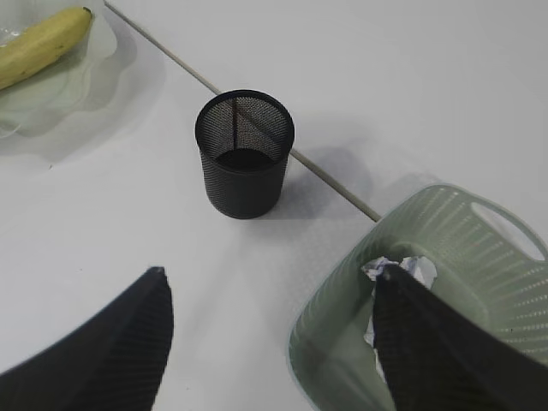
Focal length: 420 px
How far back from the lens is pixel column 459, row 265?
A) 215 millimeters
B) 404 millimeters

B)

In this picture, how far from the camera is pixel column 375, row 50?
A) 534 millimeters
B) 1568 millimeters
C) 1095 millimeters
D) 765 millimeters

A)

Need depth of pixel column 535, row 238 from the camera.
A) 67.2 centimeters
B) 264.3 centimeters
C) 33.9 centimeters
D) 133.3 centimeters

C)

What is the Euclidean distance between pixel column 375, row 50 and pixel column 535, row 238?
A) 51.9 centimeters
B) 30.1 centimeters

B)

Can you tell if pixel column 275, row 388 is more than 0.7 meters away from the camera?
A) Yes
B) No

B)

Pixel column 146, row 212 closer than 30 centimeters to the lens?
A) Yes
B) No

B)

